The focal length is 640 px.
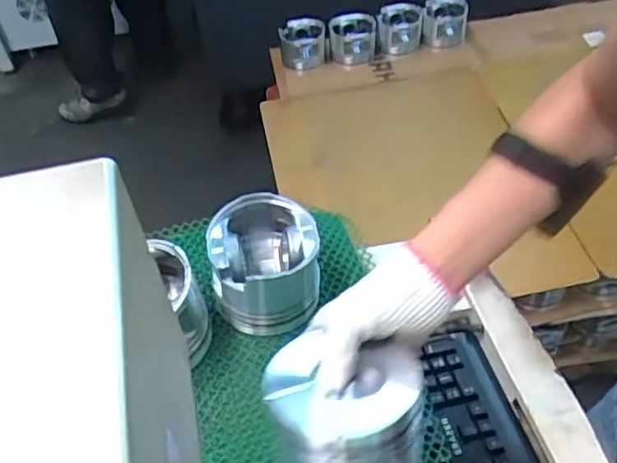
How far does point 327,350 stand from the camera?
19.29 inches

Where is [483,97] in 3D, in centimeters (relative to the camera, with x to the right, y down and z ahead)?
(42.5, -32.5, 156.2)

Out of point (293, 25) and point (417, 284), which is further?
point (293, 25)

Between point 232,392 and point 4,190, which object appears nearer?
point 4,190

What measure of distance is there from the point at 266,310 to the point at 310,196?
981 millimetres

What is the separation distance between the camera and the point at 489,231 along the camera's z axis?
0.483 m

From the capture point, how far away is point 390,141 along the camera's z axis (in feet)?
5.238

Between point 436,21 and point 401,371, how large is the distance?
1.350m

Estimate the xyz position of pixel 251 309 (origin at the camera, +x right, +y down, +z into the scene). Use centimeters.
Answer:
(-5.6, 7.6, 62.7)

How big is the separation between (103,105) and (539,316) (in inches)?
62.08

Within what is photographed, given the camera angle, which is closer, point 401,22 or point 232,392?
point 232,392

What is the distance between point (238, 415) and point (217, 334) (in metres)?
0.096

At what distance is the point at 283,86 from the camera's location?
1540mm

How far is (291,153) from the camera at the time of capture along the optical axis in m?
1.541

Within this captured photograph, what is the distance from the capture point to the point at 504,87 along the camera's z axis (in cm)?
156.8

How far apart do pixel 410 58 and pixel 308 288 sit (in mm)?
1147

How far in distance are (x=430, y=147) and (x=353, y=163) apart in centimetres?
20.1

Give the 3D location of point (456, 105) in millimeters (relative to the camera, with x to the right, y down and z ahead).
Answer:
(362, -308, 1569)

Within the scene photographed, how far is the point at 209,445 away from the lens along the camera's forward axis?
1.924ft

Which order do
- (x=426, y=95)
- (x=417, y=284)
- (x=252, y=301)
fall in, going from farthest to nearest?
(x=426, y=95)
(x=252, y=301)
(x=417, y=284)

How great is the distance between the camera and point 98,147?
89.77 inches

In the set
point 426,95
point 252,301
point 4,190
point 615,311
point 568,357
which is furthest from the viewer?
point 426,95

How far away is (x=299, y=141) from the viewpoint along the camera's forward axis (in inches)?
60.24
